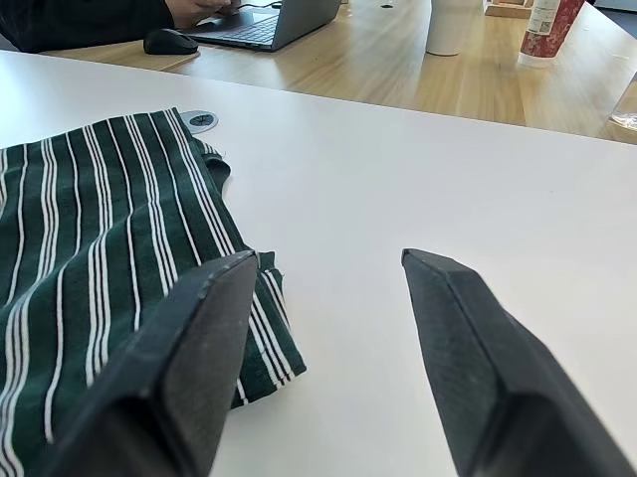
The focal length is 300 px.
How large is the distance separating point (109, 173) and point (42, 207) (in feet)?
0.18

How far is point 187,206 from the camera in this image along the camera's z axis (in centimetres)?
22.9

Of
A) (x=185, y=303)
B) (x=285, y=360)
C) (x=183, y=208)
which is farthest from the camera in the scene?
(x=183, y=208)

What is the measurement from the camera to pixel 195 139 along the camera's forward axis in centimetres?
30.6

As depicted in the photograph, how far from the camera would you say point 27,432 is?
131 mm

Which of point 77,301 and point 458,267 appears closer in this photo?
point 458,267

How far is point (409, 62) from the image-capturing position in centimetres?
52.5

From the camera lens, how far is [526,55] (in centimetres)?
49.7

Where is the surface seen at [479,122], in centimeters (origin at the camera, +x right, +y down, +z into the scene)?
(18.6, -15.4, 36.0)

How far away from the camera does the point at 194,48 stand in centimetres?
54.2

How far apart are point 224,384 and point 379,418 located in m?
0.10

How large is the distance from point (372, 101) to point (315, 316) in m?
0.34

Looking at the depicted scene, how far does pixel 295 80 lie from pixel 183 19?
384 millimetres

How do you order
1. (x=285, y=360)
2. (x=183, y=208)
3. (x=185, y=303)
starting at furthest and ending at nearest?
(x=183, y=208)
(x=285, y=360)
(x=185, y=303)

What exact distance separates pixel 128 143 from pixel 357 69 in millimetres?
382

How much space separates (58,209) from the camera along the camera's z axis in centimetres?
23.2

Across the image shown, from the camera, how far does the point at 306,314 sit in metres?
0.18

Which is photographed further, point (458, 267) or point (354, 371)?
point (354, 371)

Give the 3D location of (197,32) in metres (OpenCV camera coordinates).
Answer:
(-0.252, -0.444, 0.608)

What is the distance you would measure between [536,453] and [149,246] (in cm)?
21.7

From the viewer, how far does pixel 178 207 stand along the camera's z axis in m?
0.23

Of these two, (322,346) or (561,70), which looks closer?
(322,346)

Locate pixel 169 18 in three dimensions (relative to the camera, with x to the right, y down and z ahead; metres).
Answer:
(-0.313, -0.479, 0.614)
